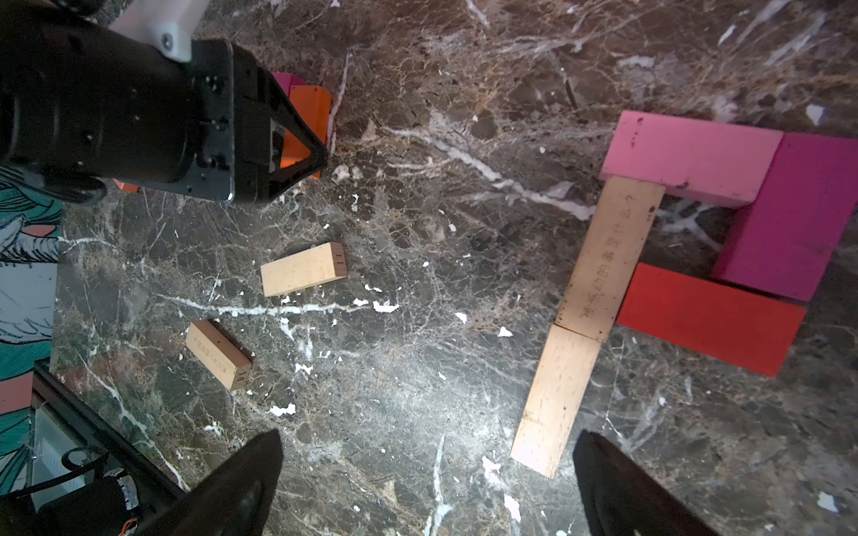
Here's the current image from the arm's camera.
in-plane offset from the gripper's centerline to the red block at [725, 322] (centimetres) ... 13.0 to the right / 1.2 up
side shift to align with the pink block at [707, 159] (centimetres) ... 12.4 to the right
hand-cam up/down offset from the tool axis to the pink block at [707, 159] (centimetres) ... 7.1 up
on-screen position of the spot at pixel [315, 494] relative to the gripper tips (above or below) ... below
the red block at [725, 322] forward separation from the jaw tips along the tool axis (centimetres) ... 4.7
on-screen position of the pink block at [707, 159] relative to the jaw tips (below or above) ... above
